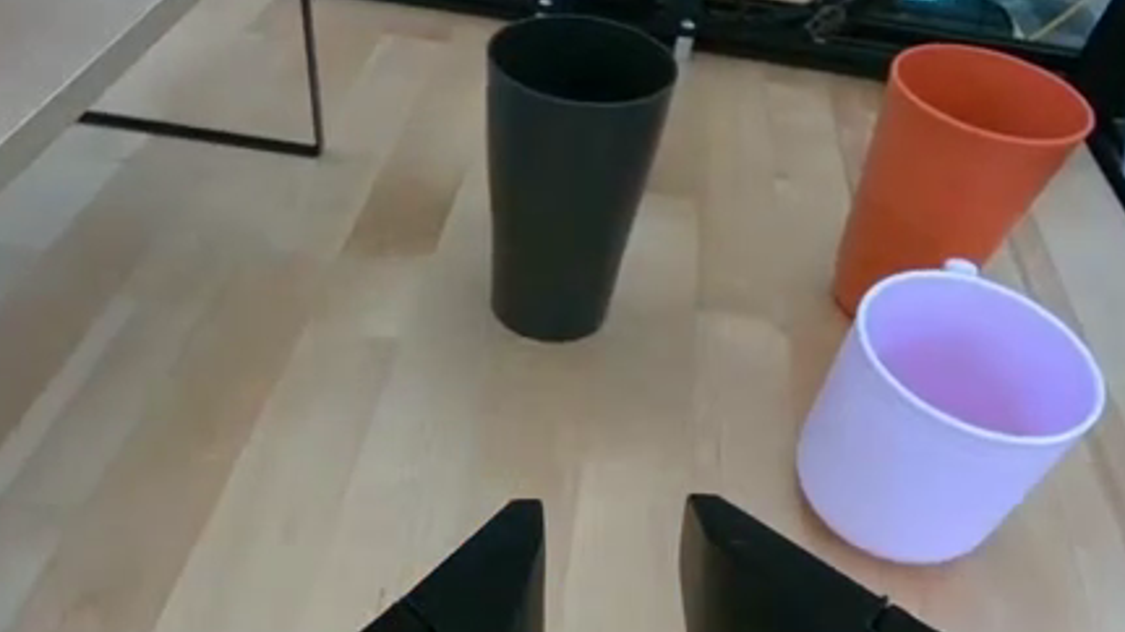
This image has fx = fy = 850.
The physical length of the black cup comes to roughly 14.2 cm.
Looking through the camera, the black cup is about 37.3 cm away.
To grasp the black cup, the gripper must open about 6.5 cm.
